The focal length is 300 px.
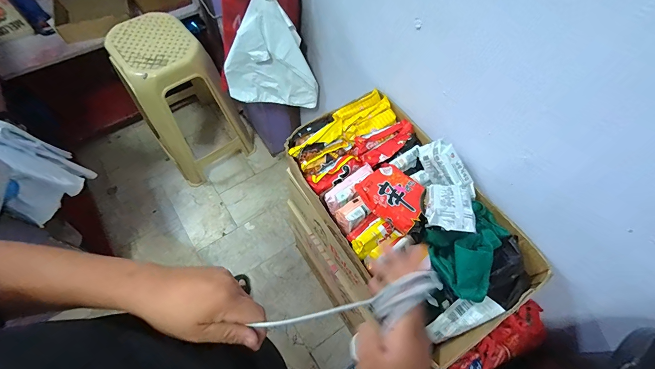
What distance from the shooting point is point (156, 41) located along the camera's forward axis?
101.6 cm

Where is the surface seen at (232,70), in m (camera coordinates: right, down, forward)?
(-0.305, -0.367, 0.963)

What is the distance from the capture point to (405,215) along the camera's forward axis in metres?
0.57

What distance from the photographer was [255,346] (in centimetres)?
29.9

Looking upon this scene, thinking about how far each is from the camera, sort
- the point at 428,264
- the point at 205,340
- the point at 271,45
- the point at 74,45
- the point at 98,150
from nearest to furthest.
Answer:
1. the point at 205,340
2. the point at 428,264
3. the point at 271,45
4. the point at 74,45
5. the point at 98,150

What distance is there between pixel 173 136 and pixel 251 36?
551mm

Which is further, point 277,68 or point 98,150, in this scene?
point 98,150

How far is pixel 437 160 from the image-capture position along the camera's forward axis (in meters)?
0.61

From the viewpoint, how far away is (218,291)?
28.6cm

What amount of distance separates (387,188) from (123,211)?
4.254 feet

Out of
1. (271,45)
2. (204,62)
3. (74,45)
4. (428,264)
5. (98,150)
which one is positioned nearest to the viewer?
(428,264)

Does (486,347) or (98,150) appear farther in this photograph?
(98,150)

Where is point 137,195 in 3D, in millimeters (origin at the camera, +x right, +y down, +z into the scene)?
(-880, 53, 1387)

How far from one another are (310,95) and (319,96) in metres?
0.03

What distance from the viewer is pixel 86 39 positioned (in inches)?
44.07

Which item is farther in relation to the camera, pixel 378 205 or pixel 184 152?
pixel 184 152

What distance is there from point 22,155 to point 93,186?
612 mm

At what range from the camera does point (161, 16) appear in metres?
1.07

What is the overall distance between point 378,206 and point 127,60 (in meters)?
0.96

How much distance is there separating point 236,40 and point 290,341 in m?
1.05

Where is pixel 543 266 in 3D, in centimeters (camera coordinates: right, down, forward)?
(39.8, 15.0, 55.2)

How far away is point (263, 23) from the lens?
82.9cm

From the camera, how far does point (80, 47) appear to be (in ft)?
3.68
